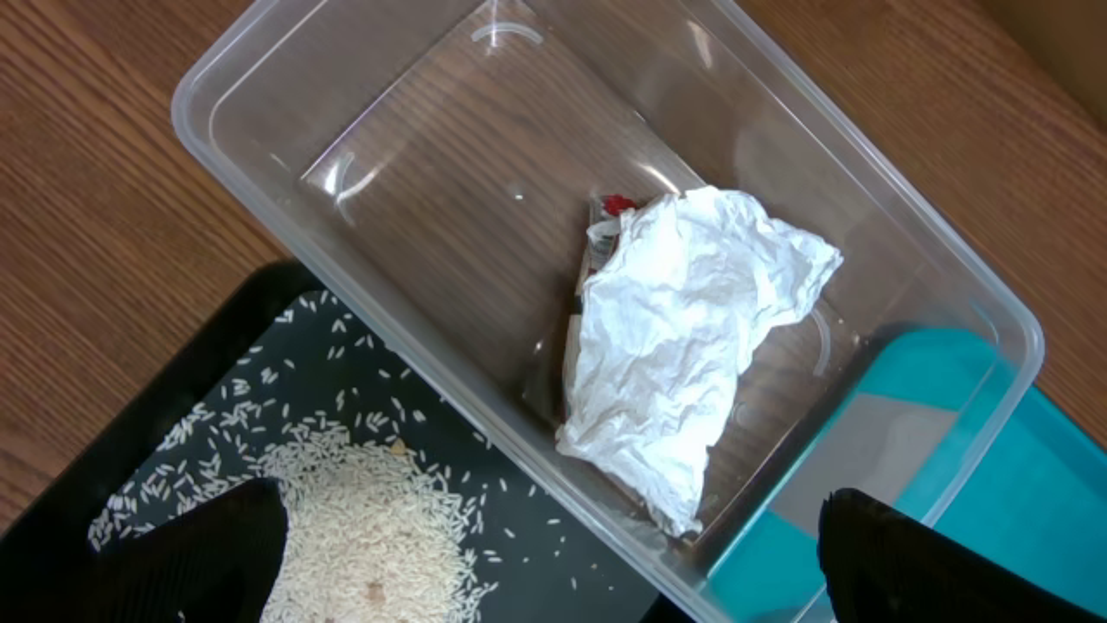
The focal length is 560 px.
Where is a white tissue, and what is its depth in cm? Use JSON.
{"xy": [716, 274], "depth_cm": 27.6}
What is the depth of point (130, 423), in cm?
25.2
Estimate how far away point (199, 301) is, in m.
0.280
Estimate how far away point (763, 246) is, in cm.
29.3
